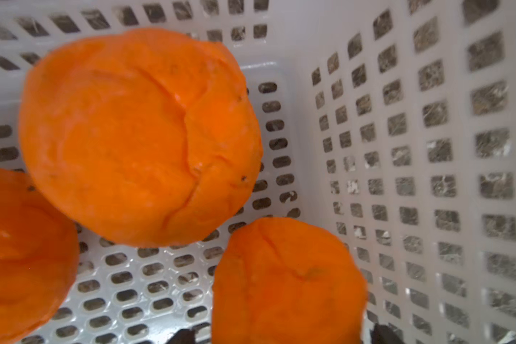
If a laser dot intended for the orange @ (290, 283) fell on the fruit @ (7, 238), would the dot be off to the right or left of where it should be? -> left
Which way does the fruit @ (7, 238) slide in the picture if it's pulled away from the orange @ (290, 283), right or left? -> left
